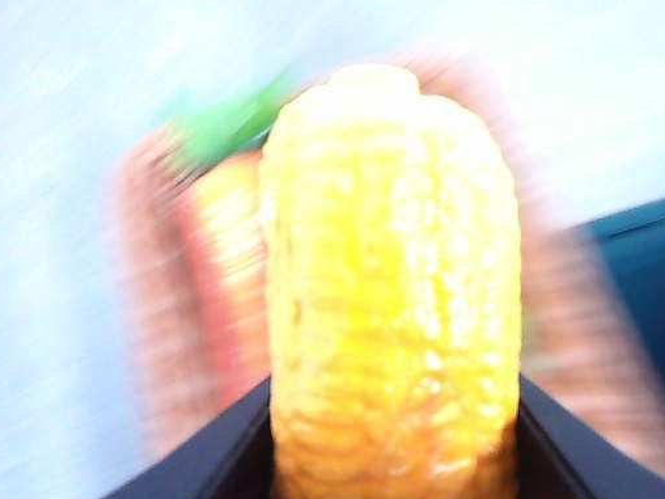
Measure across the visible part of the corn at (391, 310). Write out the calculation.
True size ≈ 4.1 cm
Endpoints: (268, 315), (520, 306)
Apparent size = √((520 - 268)² + (315 - 306)²) = 252 px
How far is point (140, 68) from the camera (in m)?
0.40
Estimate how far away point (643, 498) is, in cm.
7.5
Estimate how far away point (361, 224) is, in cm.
8.7
